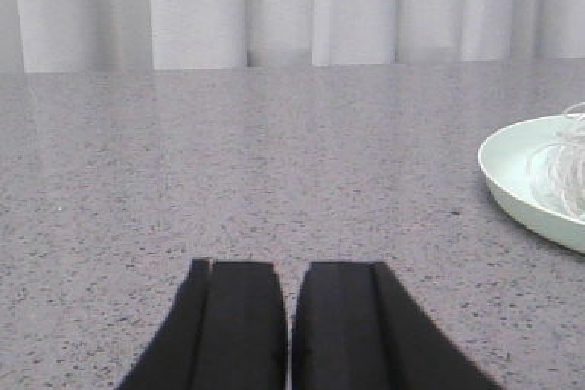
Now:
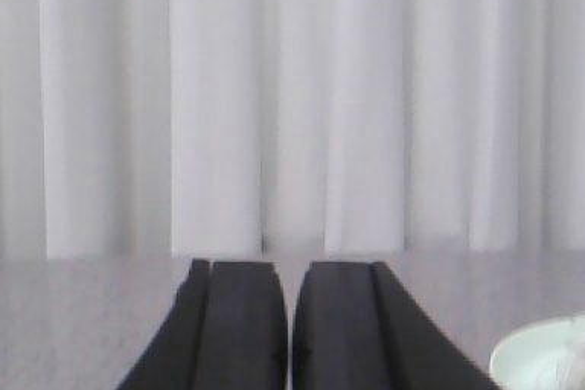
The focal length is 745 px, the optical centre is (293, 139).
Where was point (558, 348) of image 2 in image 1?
[549, 136]
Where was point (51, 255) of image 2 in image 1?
[29, 67]
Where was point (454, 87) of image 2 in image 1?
out of view
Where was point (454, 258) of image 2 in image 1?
[445, 67]
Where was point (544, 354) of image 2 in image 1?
[534, 147]
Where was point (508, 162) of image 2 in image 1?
out of view
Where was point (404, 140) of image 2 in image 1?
out of view
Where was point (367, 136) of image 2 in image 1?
out of view
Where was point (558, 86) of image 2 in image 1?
out of view
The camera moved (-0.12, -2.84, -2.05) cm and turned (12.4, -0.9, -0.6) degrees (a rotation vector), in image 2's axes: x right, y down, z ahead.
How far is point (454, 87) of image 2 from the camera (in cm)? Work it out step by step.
Same point in image 1: out of view, so can't triangulate
Depth by eye: about 73.9 cm
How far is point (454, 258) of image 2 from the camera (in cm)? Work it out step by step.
Same point in image 1: (445, 67)
Lens distortion: small
With the camera's turn undone = (445, 67) rotated by (-12.4, 0.9, 0.6) degrees = (458, 231)
Shift in y = 231 - 258 = -27 px
Pixels from centre = 231 - 139 = 92 px
Depth = (focal length * move down - pixels from centre * move ahead) / shift = (745 * (-2.84) - 92 * (-2.05)) / (-27) = (-2115.8 - (-188.6)) / (-27) = -1927.2 / (-27) = 71.4 cm
